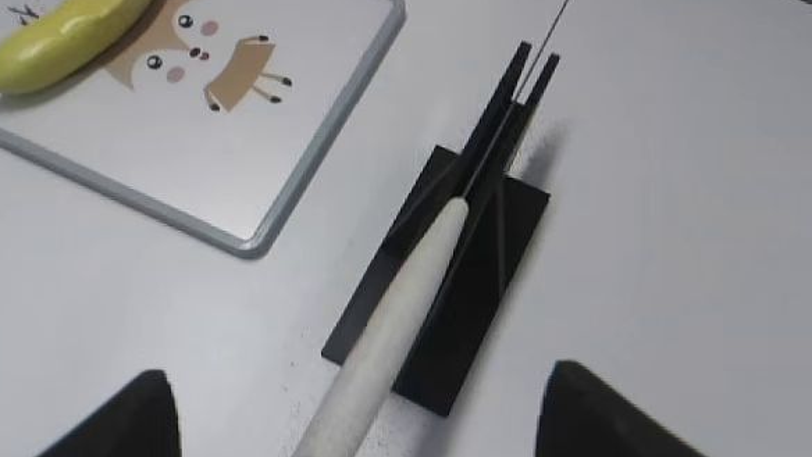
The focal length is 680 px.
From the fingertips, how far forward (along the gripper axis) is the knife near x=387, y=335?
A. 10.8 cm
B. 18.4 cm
A. 10.8 cm
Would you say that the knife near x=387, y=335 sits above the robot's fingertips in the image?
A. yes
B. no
A. yes
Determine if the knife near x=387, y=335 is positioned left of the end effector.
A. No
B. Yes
A. No
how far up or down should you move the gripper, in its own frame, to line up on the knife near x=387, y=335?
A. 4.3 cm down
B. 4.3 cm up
A. 4.3 cm down
